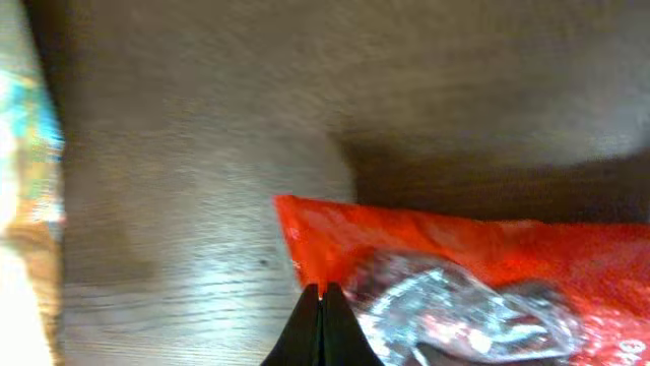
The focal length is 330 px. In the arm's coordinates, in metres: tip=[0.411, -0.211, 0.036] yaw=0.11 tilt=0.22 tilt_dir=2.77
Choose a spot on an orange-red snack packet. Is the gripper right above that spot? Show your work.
Orange-red snack packet: at (587, 257)
Going straight down, the gripper lands at: (333, 266)
Error right in the picture ≈ 0.081 m
Error up in the picture ≈ 0.006 m
Picture right, in the arm's axes = (cos(yaw), sin(yaw)) = (cos(0.11), sin(0.11)) = (0.994, 0.110)
Picture up, in the arm's axes = (-sin(yaw), cos(yaw)) = (-0.110, 0.994)
Move = error right × picture right + error up × picture up = 0.081 × (0.994, 0.110) + 0.006 × (-0.110, 0.994) = (0.080, 0.015) m
New position = tip + move = (0.411, -0.211) + (0.080, 0.015) = (0.491, -0.196) m
Distance to move = √(0.080² + 0.015²) = 0.081 m
Lined up (within 0.02 m)? 0.081 ≥ 0.02, so no
